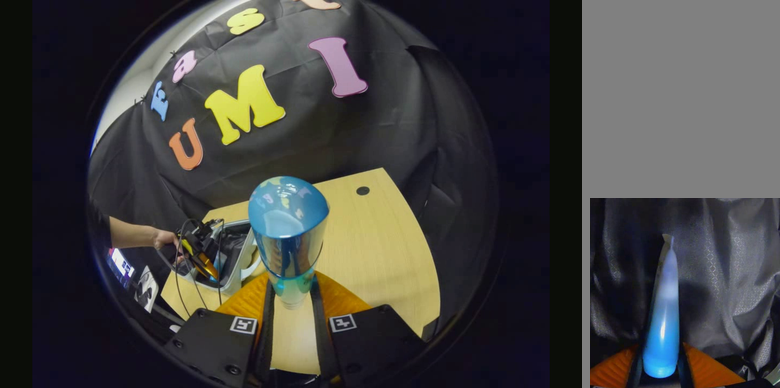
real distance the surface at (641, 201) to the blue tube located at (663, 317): 11.2 cm
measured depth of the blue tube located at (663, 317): 11.5 cm
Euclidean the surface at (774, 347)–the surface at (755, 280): 10.0 cm
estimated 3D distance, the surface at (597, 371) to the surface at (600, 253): 10.1 cm
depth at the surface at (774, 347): 17.4 cm
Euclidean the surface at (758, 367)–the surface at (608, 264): 21.5 cm
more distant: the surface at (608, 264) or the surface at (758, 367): the surface at (758, 367)
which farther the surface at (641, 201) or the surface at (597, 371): the surface at (641, 201)
